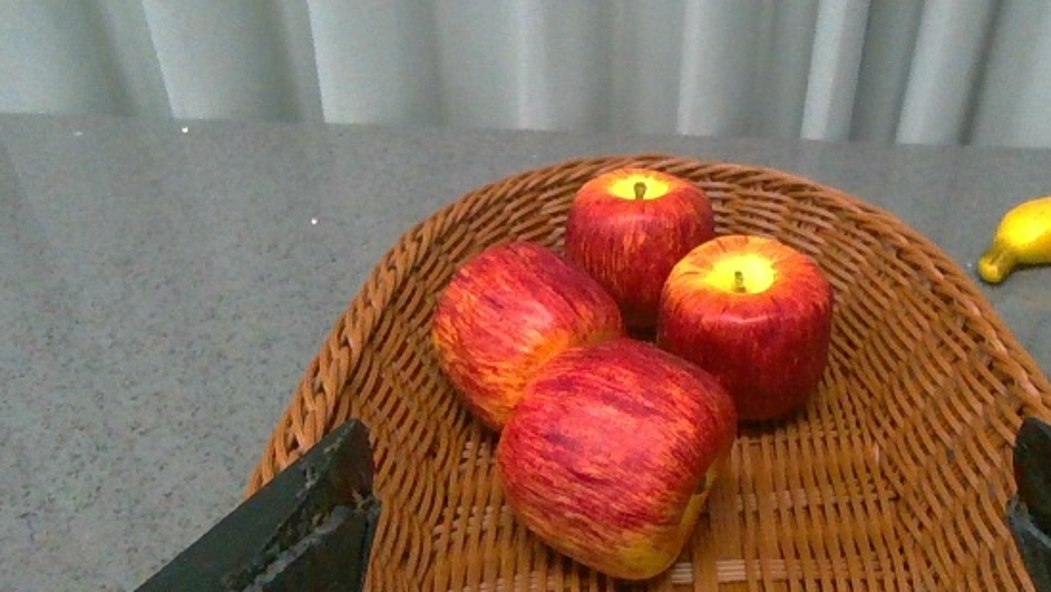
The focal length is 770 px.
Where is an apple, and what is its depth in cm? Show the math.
Pixel: (615, 445)
Edge pixels: (561, 552), (662, 352)
Size in the image = sqrt((662 - 561)^2 + (552 - 352)^2) = 224 px
Real size: about 6.7 cm
Distance = focal length * real size / size in the image = 770 * 6.7 / 224 = 23.0 cm
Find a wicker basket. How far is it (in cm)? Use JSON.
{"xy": [849, 579], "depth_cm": 24.6}
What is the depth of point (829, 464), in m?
0.290
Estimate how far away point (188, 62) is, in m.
0.612
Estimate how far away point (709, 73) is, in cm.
61.4
